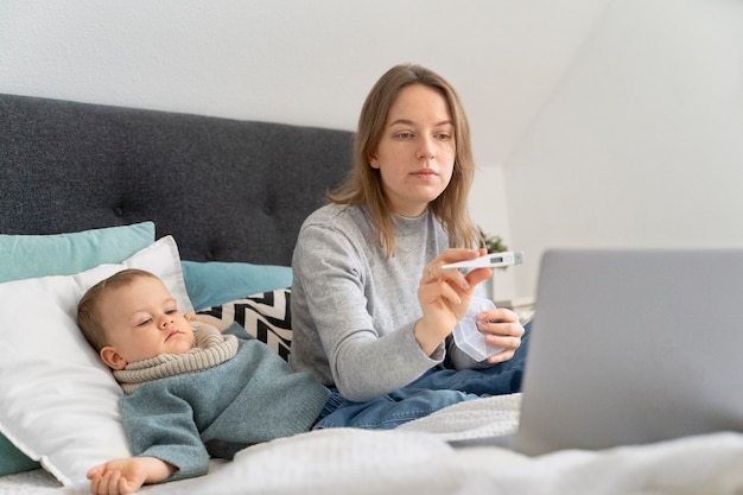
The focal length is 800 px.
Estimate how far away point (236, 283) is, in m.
1.87
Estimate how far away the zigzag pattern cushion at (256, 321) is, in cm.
175.6
